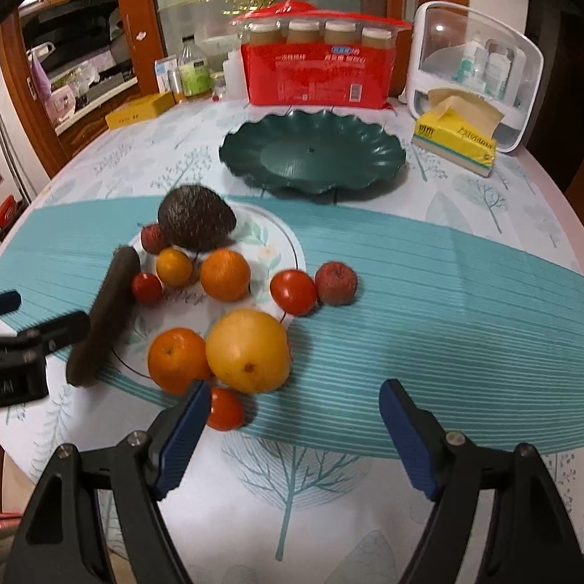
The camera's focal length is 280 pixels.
Now determine: the empty green dish or the tomato, which is farther from the camera? Reply in plain English. -> The empty green dish lies farther out.
From where this photo was taken, how far away is the big yellow orange in m? A rough figure will do. Reply in plain English. -> 0.15 m from the camera.
Check whether the dull red fruit measures more than 0.06 m from side to side. Yes or no? -> No.
